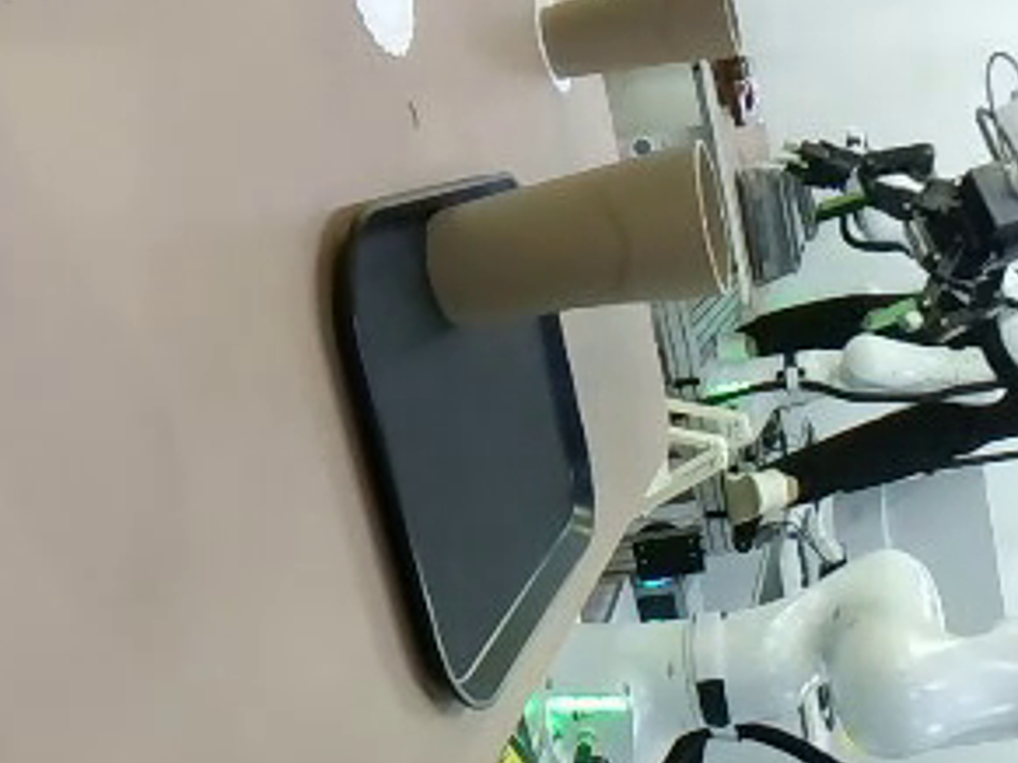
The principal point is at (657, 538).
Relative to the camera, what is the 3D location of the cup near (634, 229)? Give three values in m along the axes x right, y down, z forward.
(-0.014, -0.154, 0.622)
